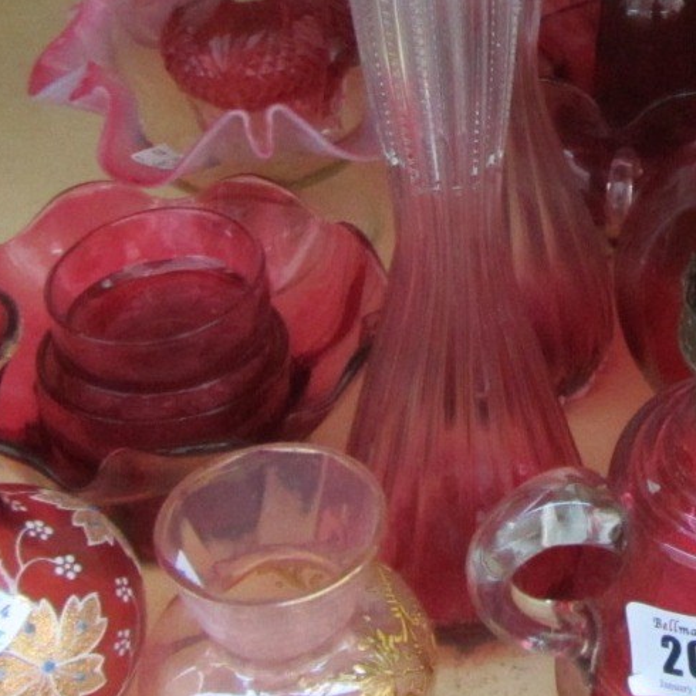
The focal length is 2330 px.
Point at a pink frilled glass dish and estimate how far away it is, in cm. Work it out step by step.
Pixel: (298, 296)
Opposite edges: (0, 382), (382, 267)
Span in the image = √((382 - 0)² + (382 - 267)²) = 399 px
True span ≈ 13.9 cm
Distance from the camera = focal length · true span / span in the image = 2330 · 13.9 / 399 = 81.2 cm
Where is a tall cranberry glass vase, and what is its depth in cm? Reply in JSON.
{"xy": [446, 225], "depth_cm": 69.9}
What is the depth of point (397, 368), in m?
0.728
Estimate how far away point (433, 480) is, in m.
0.728
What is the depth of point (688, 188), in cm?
77.9
